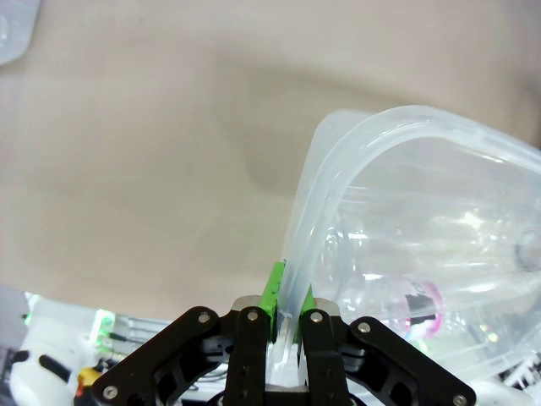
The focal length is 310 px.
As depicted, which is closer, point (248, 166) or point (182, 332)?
point (182, 332)

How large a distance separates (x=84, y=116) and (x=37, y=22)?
113 mm

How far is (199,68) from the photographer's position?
9.39 inches

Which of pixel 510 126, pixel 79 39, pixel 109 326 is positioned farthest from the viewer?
pixel 109 326

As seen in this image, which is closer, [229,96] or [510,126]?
[229,96]

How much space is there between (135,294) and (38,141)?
0.684ft

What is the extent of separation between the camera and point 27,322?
0.40 m

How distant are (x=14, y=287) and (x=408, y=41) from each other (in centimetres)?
56.3

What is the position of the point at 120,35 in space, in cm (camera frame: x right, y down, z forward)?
(-12.9, -14.8, 21.3)

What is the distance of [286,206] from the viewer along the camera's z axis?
31.0 centimetres

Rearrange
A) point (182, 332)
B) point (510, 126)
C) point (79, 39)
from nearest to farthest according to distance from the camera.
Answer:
point (182, 332), point (79, 39), point (510, 126)

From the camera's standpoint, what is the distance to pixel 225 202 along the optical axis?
0.982 feet

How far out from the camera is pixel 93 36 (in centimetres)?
20.8

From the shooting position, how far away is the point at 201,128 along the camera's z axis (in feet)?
0.86

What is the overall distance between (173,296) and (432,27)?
414mm

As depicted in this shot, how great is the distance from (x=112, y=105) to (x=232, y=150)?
11.9 cm

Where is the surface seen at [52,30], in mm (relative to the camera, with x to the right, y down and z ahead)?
(-200, -163, 195)

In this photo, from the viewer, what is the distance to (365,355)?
9.5 cm

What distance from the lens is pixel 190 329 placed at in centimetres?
9.9

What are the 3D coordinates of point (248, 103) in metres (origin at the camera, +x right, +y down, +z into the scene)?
(-0.020, -0.091, 0.259)

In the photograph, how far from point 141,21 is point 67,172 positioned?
16.2cm

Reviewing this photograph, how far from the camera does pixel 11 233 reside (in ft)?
0.90

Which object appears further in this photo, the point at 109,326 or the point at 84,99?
the point at 109,326
